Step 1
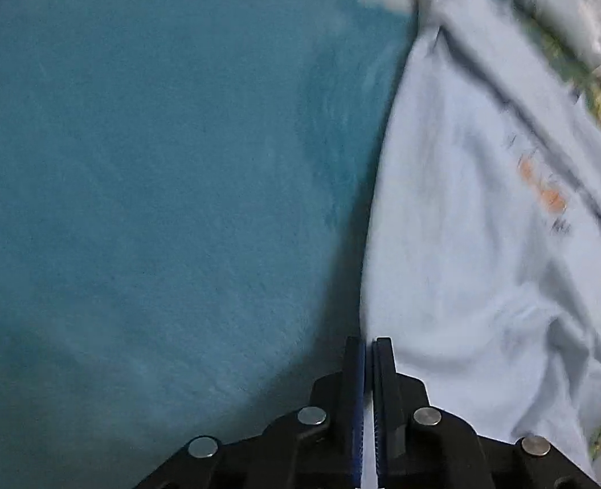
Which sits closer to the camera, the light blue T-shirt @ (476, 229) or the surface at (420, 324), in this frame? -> The surface at (420, 324).
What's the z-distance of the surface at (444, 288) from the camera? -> 0.161 metres.
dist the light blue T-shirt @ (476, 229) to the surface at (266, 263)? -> 0.120 metres.
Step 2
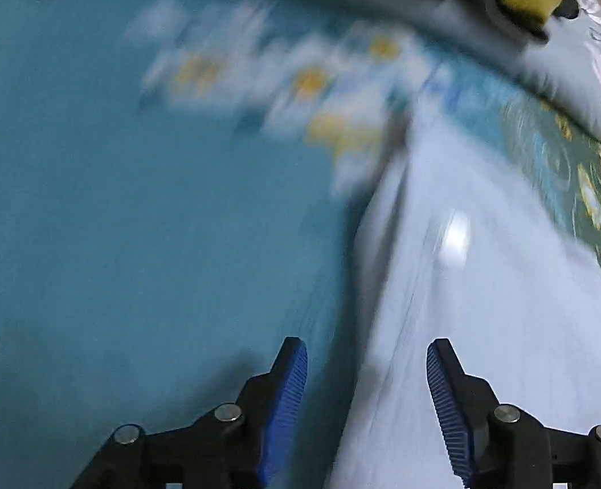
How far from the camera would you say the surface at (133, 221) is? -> 0.136 metres.
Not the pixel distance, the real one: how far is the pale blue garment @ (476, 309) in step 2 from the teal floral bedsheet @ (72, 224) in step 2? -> 0.219 metres.
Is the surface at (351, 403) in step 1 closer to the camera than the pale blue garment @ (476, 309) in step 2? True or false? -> True.
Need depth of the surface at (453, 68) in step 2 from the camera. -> 0.244 metres.
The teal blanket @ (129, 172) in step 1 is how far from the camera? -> 0.123 metres.
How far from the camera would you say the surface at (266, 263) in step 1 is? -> 0.137 metres.
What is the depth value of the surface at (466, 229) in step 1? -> 0.174 metres.
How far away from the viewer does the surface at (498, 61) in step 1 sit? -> 0.218 metres.
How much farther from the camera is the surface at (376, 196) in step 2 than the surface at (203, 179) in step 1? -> 0.050 metres.
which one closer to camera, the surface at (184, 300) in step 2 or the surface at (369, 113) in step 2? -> The surface at (184, 300) in step 2.
